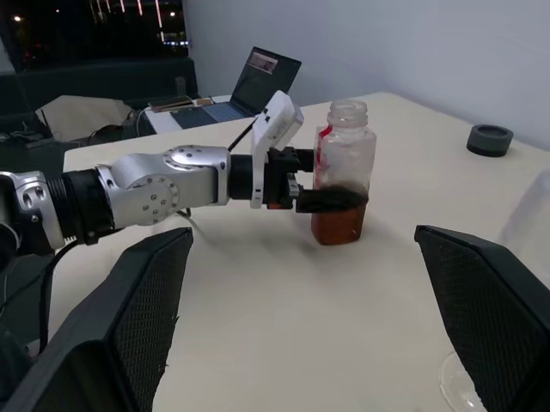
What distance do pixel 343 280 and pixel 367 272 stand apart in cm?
2.8

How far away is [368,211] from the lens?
43.2 cm

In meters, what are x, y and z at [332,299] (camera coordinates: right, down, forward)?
(0.058, 0.089, 0.319)

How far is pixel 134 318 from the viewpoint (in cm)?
6.4

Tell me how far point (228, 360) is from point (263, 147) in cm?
18.5

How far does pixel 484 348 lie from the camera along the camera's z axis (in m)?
0.072

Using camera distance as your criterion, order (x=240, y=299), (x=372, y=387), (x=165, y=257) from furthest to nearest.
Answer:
(x=240, y=299) → (x=372, y=387) → (x=165, y=257)

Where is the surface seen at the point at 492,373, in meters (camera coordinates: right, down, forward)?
(0.046, 0.035, 0.069)

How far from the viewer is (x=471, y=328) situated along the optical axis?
7.6 cm

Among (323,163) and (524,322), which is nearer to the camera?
(524,322)

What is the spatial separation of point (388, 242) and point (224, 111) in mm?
711

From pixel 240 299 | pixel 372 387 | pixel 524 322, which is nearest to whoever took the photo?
pixel 524 322

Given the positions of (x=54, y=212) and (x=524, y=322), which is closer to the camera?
(x=524, y=322)

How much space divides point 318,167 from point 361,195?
0.054m

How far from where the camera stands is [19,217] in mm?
257

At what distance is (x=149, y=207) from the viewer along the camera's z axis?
30.3 cm

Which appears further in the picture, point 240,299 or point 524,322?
point 240,299

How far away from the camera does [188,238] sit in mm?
102

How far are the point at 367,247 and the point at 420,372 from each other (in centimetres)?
14.4

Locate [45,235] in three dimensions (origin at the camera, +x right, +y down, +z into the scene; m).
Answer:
(-0.179, 0.024, 0.269)

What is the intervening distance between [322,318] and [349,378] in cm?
5.7

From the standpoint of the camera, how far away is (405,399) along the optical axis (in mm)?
243

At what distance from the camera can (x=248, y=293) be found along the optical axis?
326 mm
